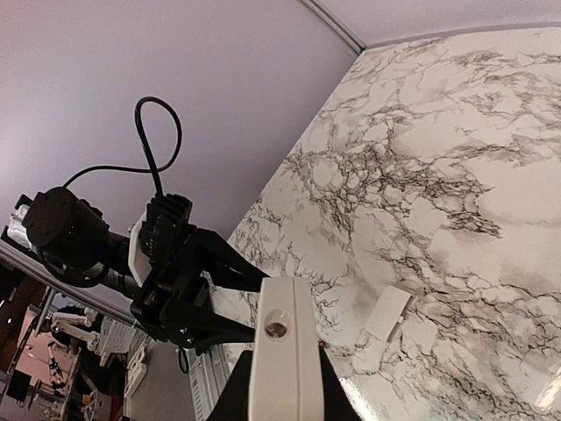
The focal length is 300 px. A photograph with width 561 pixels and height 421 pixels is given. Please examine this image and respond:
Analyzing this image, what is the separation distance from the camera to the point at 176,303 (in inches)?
8.53

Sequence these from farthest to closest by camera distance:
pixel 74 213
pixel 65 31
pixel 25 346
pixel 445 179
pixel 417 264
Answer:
1. pixel 25 346
2. pixel 65 31
3. pixel 445 179
4. pixel 417 264
5. pixel 74 213

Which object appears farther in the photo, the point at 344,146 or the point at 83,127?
the point at 83,127

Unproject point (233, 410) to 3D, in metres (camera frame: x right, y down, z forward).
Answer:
(-0.010, 0.051, 0.064)

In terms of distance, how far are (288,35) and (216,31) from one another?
0.187 m

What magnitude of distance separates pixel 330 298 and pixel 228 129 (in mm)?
501

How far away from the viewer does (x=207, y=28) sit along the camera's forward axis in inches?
24.82

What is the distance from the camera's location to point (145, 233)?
0.181 m

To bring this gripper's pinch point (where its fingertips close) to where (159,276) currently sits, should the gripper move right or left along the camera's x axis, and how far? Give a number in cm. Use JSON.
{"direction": "left", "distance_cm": 9.6}

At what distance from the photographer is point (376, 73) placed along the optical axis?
1.888 ft

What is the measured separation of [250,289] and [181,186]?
513 mm

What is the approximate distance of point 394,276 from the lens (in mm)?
309

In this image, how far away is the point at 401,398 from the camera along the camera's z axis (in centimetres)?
22.3

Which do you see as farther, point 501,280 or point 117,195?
point 117,195

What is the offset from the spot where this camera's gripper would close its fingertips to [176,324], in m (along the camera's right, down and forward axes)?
(-0.078, 0.039, 0.120)

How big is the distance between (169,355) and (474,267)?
2.294 feet

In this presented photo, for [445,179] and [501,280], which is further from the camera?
[445,179]

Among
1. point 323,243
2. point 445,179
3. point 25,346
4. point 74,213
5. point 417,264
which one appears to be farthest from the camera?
point 25,346

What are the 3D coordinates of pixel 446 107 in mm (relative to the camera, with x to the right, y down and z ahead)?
(245, -143, 364)

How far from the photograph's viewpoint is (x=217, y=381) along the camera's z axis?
0.455m

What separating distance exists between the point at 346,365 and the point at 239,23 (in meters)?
0.742

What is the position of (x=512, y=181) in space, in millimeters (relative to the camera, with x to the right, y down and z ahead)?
(240, -27, 237)

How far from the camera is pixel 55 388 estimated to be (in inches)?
90.01

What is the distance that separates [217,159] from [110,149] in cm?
26.8

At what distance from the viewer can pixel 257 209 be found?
2.285ft

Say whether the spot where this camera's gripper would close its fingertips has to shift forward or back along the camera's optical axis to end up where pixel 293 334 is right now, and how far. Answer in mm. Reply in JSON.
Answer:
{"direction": "back", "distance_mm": 27}

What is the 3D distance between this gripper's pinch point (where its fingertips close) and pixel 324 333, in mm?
277
